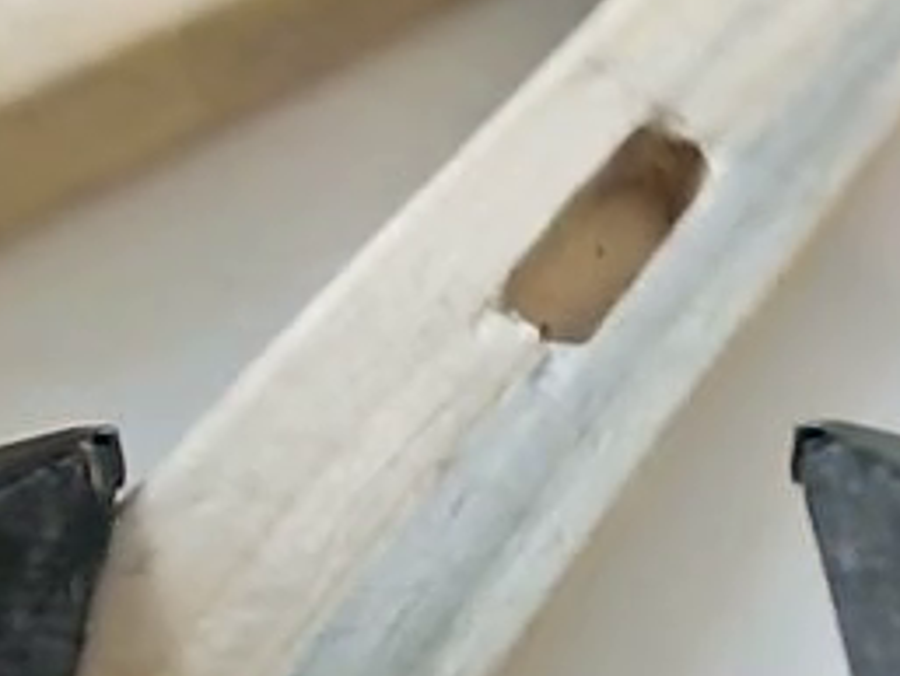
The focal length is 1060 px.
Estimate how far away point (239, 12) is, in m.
0.113
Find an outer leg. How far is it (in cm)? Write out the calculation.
Location: (555, 292)
Edges: (290, 322), (589, 530)
Span in pixels = √((589 - 290)² + (530 - 322)²) = 364 px
Actual span ≈ 3.4 cm
Depth = focal length × actual span / span in pixels = 1060 × 3.4 / 364 = 9.9 cm
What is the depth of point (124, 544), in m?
0.092
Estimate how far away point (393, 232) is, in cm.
10.6
